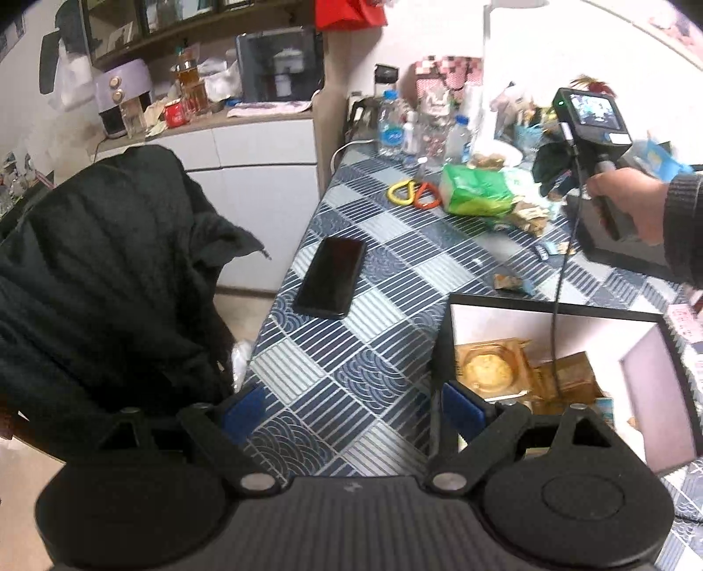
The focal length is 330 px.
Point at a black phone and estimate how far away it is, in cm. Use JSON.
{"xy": [325, 294], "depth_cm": 45.6}
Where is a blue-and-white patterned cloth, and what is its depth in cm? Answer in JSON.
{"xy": [347, 385], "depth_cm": 37.7}
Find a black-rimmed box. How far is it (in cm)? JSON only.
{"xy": [631, 349], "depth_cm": 33.9}
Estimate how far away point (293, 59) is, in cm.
71.6
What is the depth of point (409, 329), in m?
0.427
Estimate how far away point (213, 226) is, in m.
0.489
